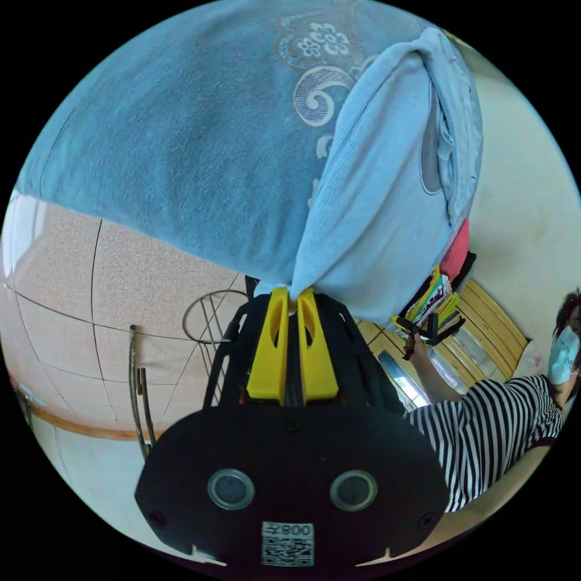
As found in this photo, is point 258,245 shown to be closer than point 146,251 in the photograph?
Yes

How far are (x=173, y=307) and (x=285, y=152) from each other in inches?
37.28

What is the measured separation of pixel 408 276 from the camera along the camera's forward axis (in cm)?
55.5

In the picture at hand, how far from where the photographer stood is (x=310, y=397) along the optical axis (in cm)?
6.2

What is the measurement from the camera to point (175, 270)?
667 mm

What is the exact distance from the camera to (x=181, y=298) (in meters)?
0.778

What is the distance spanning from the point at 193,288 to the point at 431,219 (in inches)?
40.64

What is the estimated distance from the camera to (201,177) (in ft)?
0.326

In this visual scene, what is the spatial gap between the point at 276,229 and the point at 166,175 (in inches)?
4.45

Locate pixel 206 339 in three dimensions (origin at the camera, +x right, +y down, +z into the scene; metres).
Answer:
(-0.620, 0.308, 1.077)

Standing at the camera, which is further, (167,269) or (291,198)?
(167,269)

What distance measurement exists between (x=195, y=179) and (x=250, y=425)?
0.154 m

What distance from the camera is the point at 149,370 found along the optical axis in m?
0.960

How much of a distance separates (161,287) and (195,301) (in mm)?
209

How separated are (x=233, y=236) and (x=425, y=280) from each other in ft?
4.194

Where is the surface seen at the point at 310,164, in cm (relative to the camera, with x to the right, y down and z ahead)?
(1.6, -12.7, 13.5)

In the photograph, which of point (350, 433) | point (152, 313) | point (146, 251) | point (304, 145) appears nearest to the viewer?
point (350, 433)

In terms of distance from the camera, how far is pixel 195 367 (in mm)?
1235

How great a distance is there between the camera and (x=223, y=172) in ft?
0.345

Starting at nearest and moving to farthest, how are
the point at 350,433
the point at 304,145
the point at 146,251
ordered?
the point at 350,433, the point at 304,145, the point at 146,251

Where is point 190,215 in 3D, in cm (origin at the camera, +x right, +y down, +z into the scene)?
(-8.7, -6.7, 11.7)

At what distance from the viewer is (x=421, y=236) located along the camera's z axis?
40.1 centimetres

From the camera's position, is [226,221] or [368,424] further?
[226,221]
